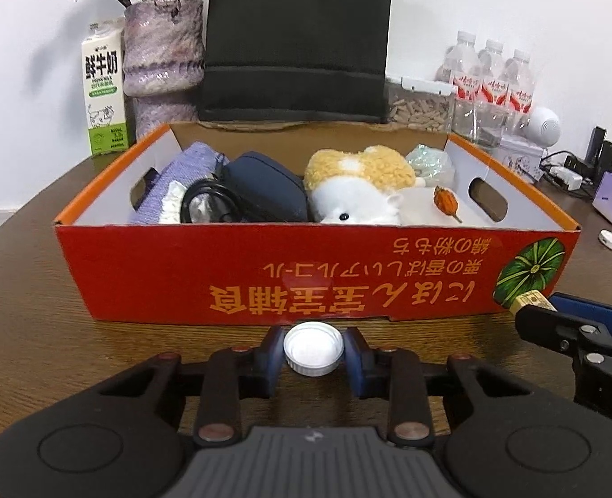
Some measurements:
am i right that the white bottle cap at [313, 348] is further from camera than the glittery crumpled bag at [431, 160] No
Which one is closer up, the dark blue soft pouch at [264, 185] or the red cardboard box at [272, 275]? The red cardboard box
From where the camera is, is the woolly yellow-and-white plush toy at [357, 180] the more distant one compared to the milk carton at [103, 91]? No
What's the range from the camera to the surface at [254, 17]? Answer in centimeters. ~37.9 centimeters
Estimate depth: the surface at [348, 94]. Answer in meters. ~0.435 meters
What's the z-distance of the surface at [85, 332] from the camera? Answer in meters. ~0.177 meters
